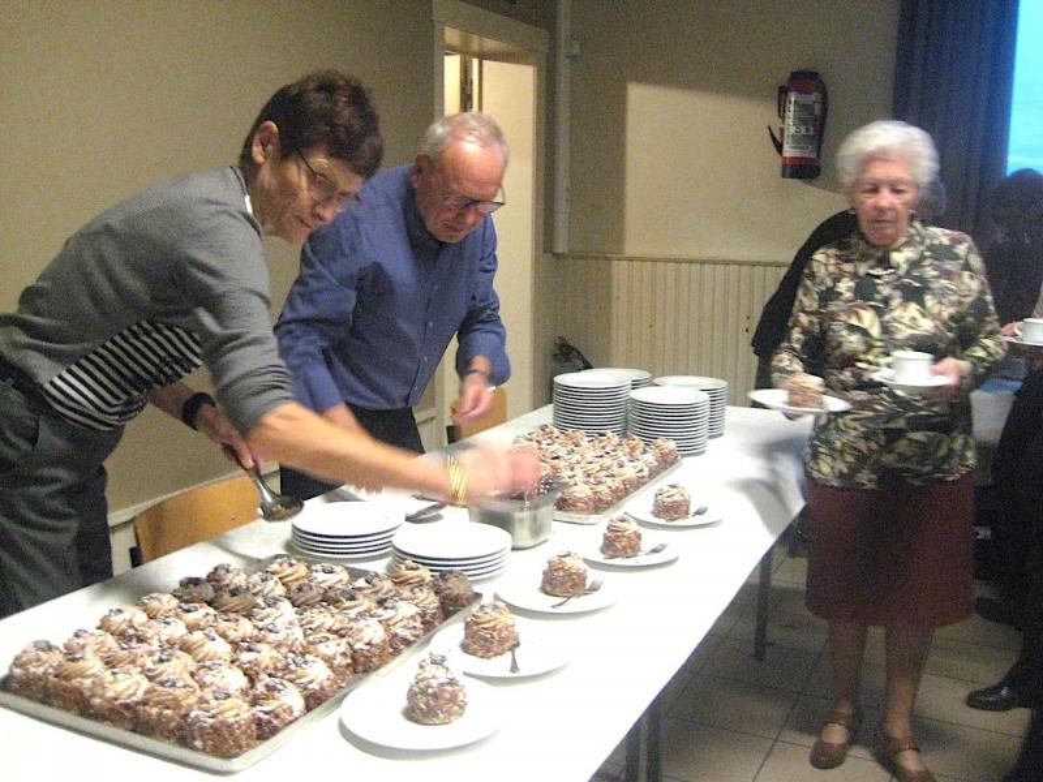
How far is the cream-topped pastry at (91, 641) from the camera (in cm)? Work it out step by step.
Opposite edges: (65, 640), (118, 645)
Physical span ≈ 6.5 cm
Apparent span = √((118 - 65)² + (645 - 640)²) = 53 px
Focal length ≈ 1000 px
Distance = focal length × physical span / apparent span = 1000 × 6.5 / 53 = 122.6 cm
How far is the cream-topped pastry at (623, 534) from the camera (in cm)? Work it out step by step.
Opposite edges: (620, 515), (620, 558)
Physical span ≈ 7.6 cm
Apparent span = 558 - 515 = 43 px
Distance = focal length × physical span / apparent span = 1000 × 7.6 / 43 = 176.7 cm
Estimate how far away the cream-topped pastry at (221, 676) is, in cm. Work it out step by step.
Opposite edges: (193, 674), (249, 684)
Physical span ≈ 6.7 cm
Apparent span = √((249 - 193)² + (684 - 674)²) = 57 px
Distance = focal length × physical span / apparent span = 1000 × 6.7 / 57 = 117.5 cm
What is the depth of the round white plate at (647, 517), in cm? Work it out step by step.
Opposite edges: (625, 511), (723, 514)
Physical span ≈ 19.3 cm
Apparent span = √((723 - 625)² + (514 - 511)²) = 98 px
Distance = focal length × physical span / apparent span = 1000 × 19.3 / 98 = 196.9 cm
